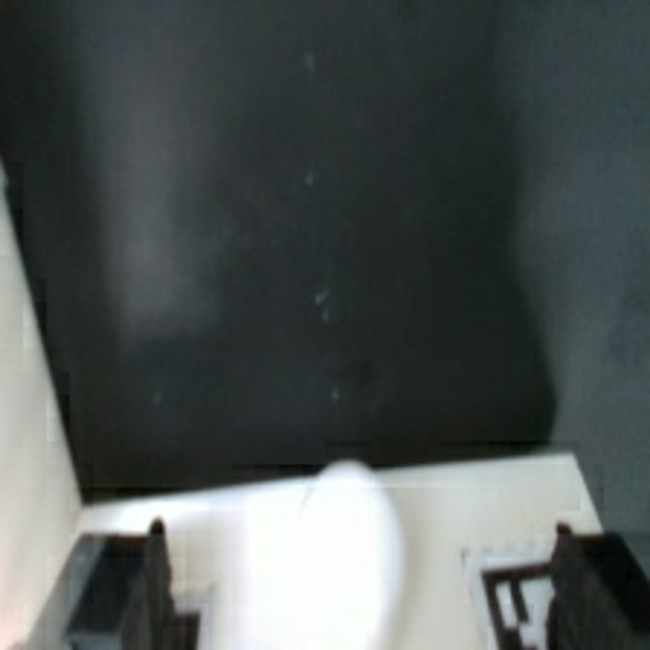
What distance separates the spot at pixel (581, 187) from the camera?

roughly 9.0 centimeters

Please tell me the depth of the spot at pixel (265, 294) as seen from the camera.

roughly 9.2 centimeters

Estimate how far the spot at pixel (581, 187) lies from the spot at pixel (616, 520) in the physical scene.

roughly 6.5 centimeters

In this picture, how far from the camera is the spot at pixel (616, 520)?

roughly 12.6 centimeters

